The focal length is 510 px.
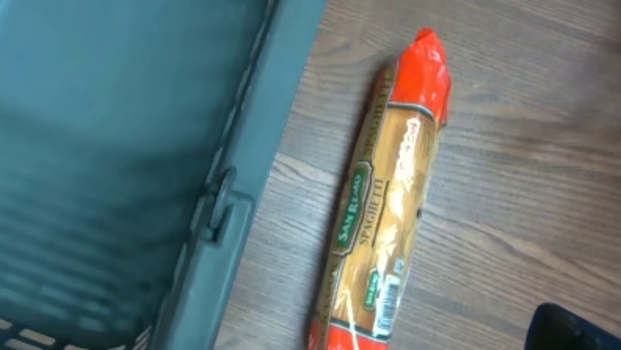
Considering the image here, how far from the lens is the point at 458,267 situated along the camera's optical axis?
0.47 m

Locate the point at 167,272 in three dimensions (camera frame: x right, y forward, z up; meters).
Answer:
(-0.117, 0.406, -0.079)

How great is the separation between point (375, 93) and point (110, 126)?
0.23m

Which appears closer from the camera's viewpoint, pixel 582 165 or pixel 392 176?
pixel 392 176

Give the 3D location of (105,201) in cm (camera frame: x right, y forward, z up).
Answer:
(-16.8, 40.3, -2.2)

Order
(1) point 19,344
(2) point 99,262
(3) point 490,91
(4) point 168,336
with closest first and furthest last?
(4) point 168,336 → (1) point 19,344 → (2) point 99,262 → (3) point 490,91

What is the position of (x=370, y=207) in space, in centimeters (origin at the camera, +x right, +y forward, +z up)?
(4.7, 41.6, -2.6)

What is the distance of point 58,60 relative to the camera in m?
0.41

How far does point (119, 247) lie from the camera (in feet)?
1.32

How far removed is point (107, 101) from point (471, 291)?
0.35 meters

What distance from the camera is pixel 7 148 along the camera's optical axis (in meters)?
0.39

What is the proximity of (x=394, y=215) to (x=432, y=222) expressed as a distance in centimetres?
7.0

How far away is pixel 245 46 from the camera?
1.410 ft

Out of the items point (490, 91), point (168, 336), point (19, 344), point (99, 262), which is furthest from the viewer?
point (490, 91)

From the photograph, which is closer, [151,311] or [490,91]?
[151,311]

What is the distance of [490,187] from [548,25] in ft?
0.55

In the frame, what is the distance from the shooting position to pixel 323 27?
0.47 meters

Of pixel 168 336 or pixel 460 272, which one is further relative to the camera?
pixel 460 272

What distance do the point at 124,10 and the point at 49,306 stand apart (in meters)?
0.25

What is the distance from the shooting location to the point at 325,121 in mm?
462

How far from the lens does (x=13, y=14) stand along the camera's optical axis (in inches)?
15.86

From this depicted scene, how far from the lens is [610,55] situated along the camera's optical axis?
513mm

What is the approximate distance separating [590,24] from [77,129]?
19.09 inches
